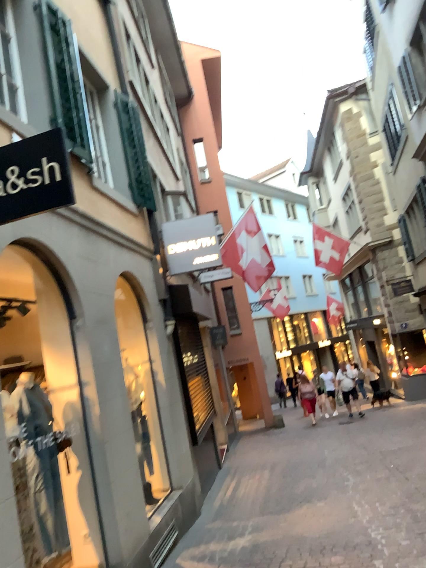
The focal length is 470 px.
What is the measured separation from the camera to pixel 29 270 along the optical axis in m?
4.06

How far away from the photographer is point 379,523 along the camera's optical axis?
439cm

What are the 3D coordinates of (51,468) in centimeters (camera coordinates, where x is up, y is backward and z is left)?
(-139, -346, 117)

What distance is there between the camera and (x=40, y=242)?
3674 mm

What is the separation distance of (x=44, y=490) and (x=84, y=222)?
228cm

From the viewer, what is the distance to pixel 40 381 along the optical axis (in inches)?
159

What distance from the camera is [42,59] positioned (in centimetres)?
441

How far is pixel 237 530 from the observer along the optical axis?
486 cm

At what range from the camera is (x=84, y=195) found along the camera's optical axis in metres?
4.61

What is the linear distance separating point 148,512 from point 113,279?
228 cm

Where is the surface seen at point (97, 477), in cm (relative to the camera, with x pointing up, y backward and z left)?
(-162, -385, 93)

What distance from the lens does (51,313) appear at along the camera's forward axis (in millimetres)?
4090

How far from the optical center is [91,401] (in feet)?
12.9

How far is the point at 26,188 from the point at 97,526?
2.86 metres

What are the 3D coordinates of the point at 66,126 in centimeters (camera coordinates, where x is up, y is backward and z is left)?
(142, -445, 136)
